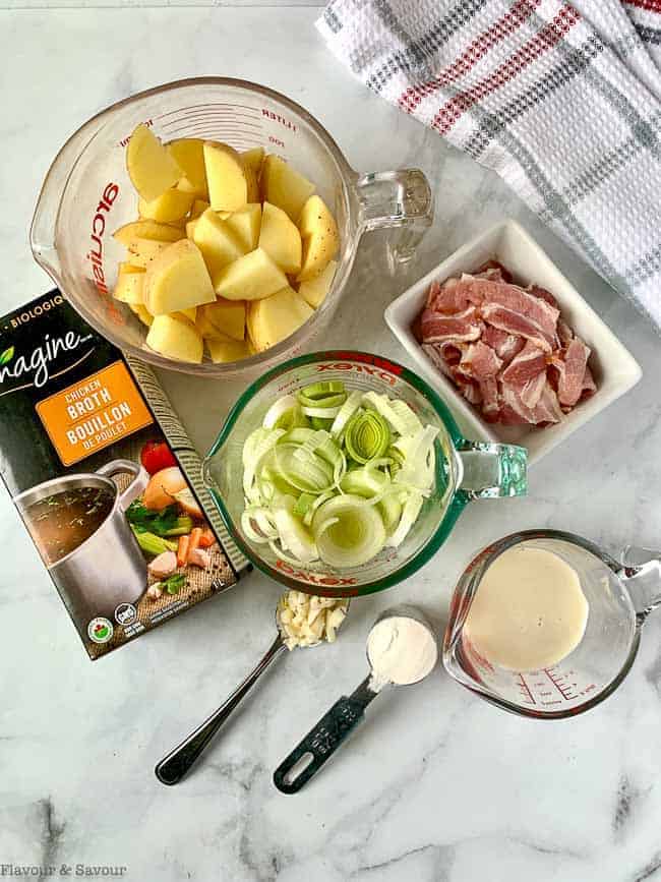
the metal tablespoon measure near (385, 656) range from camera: 74.7 cm
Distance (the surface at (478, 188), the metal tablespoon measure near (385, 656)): 28.9 cm
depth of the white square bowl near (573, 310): 74.0 cm
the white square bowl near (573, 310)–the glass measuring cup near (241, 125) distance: 21.9 cm
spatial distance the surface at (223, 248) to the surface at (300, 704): 27.4 cm
